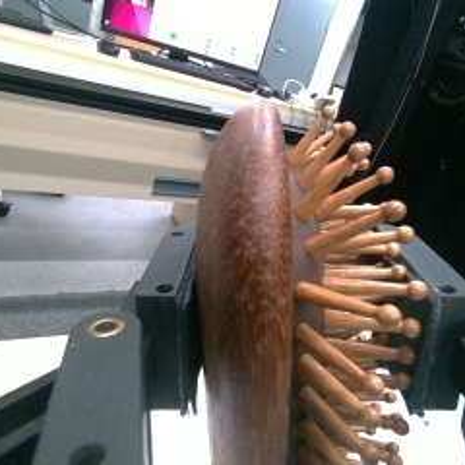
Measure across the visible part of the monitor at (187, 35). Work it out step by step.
Real span ≈ 56.0 cm
Edges: (119, 35), (268, 35)
Span in pixels = 268 − 119 = 149 px
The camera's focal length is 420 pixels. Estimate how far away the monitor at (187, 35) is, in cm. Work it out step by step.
Distance = focal length × real span / span in pixels = 420 × 56.0 / 149 = 157.9 cm
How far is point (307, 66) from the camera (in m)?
4.255
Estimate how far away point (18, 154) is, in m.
1.176
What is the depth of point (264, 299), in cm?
6.7
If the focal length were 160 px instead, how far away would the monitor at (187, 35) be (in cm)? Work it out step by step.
Distance = focal length × real span / span in pixels = 160 × 56.0 / 149 = 60.1 cm
